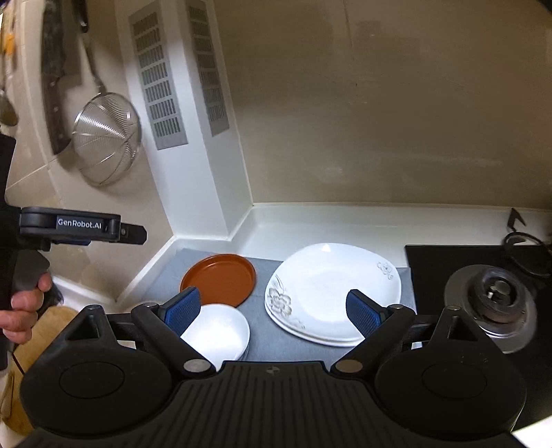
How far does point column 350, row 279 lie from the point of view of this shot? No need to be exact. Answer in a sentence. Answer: From the lens, point column 350, row 279 is about 425mm away.
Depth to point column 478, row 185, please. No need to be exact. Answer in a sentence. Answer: Point column 478, row 185 lies at roughly 443mm from the camera.
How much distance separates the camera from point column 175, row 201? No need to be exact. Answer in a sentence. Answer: Point column 175, row 201 lies at roughly 509mm from the camera.
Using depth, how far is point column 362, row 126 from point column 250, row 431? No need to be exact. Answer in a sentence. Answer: From point column 362, row 126 to point column 250, row 431 it is 528mm.
